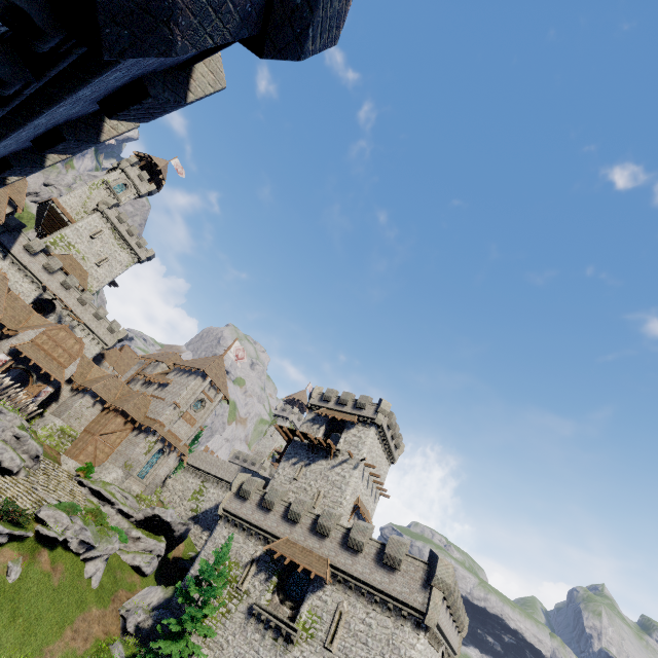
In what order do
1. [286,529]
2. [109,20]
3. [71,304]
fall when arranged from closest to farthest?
[109,20] < [286,529] < [71,304]

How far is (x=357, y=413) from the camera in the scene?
136 ft

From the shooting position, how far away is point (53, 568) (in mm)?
24141

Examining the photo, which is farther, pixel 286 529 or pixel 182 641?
pixel 286 529

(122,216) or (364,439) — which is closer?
(364,439)

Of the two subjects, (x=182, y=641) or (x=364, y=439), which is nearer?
(x=182, y=641)

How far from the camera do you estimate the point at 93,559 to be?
2717 cm

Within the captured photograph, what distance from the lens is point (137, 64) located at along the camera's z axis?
13.1 feet

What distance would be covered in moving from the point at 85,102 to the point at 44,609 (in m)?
32.0

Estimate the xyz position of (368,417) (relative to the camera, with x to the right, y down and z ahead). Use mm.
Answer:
(4880, 10965, 40562)

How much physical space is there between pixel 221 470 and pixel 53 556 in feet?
89.8

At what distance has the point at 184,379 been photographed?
146 ft

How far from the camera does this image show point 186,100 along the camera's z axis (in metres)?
5.63

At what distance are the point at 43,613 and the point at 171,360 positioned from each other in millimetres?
32227

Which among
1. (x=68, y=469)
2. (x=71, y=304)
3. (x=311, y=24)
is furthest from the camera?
(x=71, y=304)

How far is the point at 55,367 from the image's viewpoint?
35.1m

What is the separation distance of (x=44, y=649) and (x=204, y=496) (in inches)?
1139

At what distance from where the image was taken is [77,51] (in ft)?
9.40

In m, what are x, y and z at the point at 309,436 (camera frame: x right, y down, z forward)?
(-2.26, 12.76, 39.06)

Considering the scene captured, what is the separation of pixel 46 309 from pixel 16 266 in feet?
22.4

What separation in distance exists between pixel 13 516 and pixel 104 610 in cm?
1059

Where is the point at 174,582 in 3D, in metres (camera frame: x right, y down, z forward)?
(-17.34, 28.41, 36.88)

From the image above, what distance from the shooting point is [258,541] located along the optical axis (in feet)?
94.8
